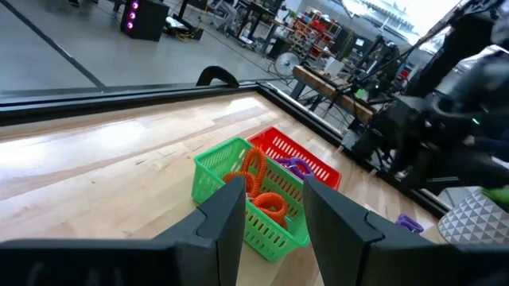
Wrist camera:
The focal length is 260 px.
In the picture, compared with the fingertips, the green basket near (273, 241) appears lower.
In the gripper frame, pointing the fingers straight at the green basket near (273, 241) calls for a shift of 0.7 centimetres right and 13.1 centimetres down.
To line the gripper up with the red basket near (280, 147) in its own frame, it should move 3.1 centimetres right and 10.5 centimetres down.
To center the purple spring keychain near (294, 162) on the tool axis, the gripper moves 5.0 centimetres right and 11.1 centimetres down.
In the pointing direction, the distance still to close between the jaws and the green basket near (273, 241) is 12.3 centimetres.
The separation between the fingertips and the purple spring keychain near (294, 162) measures 30.9 centimetres.
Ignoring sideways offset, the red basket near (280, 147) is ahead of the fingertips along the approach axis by 33.7 centimetres.
